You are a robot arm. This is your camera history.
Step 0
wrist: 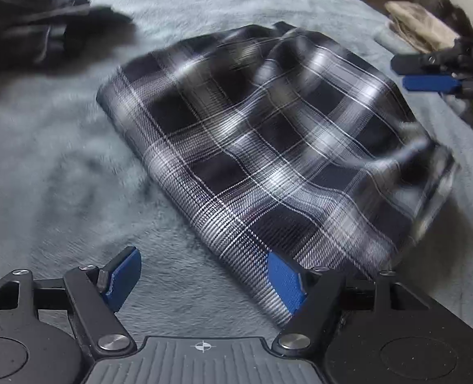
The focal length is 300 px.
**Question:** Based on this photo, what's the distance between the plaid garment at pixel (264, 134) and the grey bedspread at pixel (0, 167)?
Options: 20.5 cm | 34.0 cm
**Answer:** 20.5 cm

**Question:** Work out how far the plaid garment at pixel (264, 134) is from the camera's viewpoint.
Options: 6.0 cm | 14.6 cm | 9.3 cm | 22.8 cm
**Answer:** 22.8 cm

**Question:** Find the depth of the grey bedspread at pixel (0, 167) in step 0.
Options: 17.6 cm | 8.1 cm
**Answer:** 17.6 cm

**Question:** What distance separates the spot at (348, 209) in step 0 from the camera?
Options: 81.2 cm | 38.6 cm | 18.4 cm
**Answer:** 18.4 cm

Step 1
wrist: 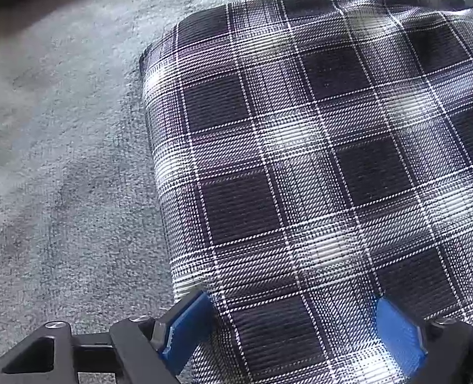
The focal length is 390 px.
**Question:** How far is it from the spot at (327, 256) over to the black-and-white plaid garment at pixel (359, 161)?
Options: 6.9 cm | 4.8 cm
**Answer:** 4.8 cm

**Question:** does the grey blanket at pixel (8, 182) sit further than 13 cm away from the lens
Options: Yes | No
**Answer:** Yes

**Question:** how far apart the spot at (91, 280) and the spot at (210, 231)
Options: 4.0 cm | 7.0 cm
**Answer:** 7.0 cm

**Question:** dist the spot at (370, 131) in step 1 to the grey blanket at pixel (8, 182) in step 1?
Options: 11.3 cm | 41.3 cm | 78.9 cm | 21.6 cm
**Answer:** 21.6 cm

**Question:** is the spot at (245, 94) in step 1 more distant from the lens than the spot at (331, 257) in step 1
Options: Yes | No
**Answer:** Yes

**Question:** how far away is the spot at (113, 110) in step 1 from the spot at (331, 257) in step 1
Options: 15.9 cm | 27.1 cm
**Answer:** 15.9 cm

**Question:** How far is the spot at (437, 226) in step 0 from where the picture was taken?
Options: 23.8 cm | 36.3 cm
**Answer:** 23.8 cm

